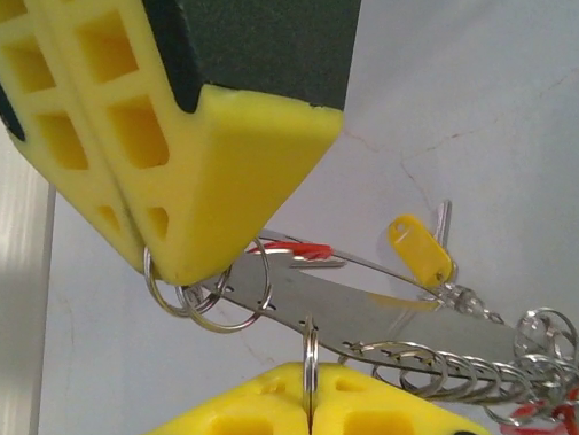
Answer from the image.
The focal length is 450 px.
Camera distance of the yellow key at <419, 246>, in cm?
25.3
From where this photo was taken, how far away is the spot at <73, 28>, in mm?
63
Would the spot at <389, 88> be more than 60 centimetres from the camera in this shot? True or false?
False.
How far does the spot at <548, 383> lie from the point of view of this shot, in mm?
168
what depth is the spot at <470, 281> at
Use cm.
23.5
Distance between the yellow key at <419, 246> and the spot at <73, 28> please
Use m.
0.221
